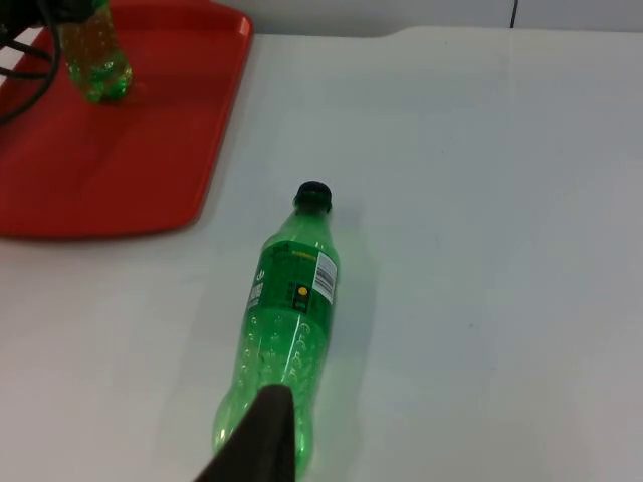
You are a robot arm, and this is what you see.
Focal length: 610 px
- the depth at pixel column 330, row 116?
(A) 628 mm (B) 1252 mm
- (A) 628 mm
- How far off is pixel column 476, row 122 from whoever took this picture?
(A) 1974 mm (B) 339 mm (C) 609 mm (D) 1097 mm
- (C) 609 mm
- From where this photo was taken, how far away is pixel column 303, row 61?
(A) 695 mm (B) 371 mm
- (A) 695 mm
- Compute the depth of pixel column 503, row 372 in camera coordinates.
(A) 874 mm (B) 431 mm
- (B) 431 mm
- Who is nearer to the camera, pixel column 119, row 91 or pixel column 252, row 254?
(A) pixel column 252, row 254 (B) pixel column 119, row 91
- (A) pixel column 252, row 254
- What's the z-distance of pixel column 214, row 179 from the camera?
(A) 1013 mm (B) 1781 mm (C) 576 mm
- (C) 576 mm
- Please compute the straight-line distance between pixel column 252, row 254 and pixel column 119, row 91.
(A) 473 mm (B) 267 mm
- (B) 267 mm
